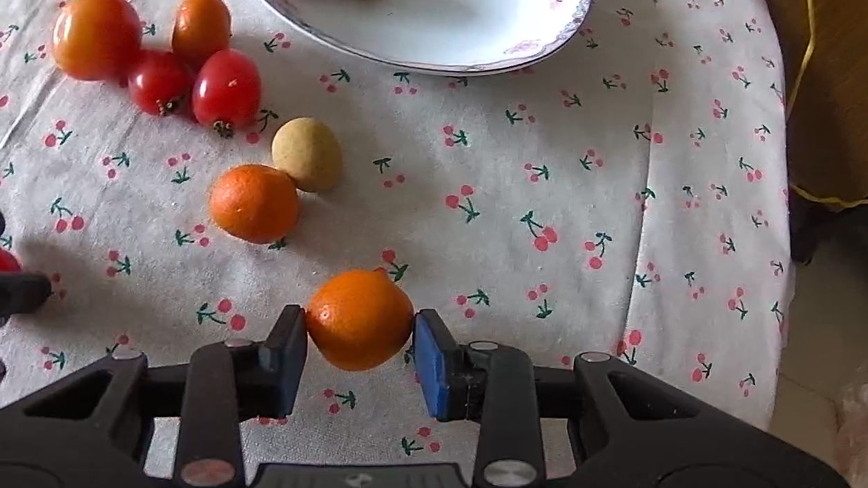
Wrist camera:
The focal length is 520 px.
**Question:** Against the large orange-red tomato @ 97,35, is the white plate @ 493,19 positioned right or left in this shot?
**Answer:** right

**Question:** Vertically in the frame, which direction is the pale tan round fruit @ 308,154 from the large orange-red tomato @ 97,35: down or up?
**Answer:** down

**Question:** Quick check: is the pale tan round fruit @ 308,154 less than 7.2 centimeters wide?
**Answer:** yes

